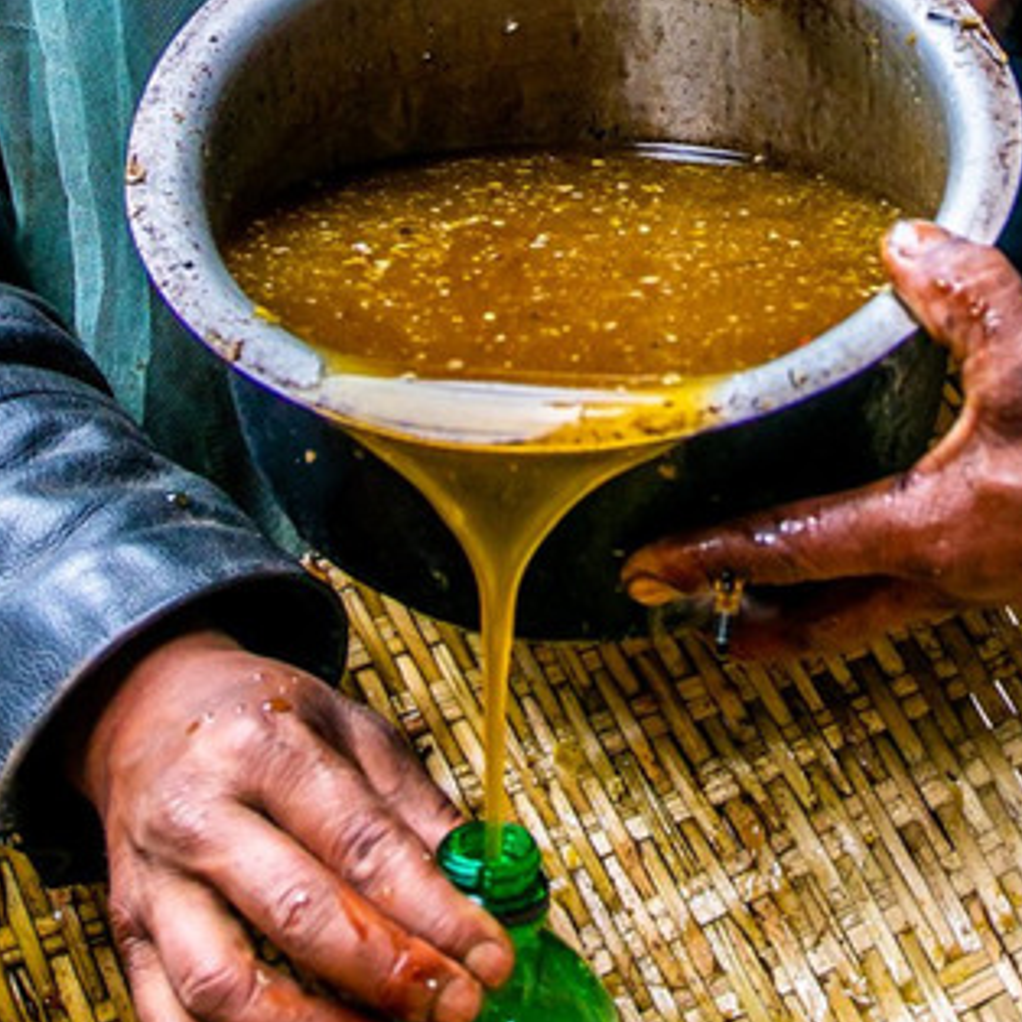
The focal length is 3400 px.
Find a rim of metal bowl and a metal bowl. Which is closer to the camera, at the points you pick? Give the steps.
Rim of metal bowl: pixel (525, 405), depth ≈ 90.8 cm
Metal bowl: pixel (564, 73), depth ≈ 110.6 cm
Depths: 90.8 < 110.6
Closer to the camera: rim of metal bowl
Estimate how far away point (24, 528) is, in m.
1.03
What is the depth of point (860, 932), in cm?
108.1
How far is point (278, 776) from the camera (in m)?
0.95
